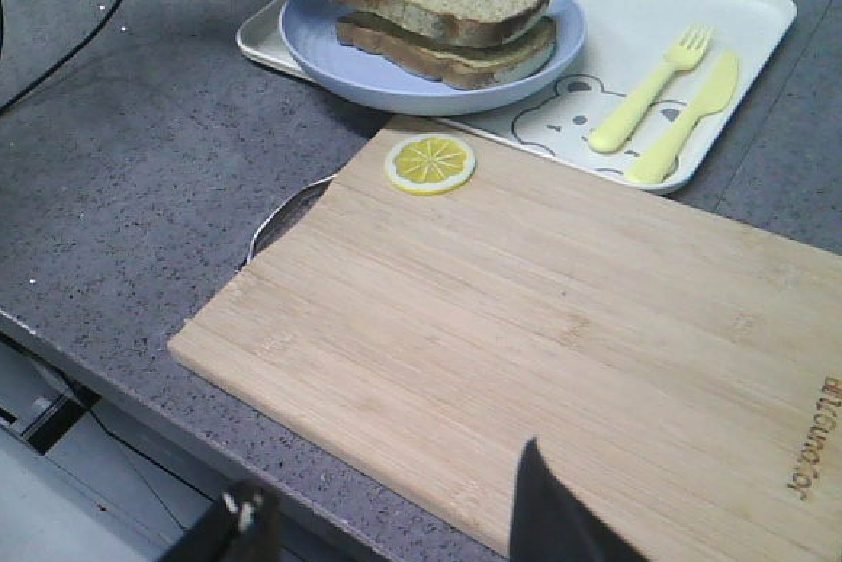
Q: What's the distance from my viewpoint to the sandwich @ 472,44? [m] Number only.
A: 0.487
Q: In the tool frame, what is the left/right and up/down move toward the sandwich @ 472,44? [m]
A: right 0.059, then up 0.082
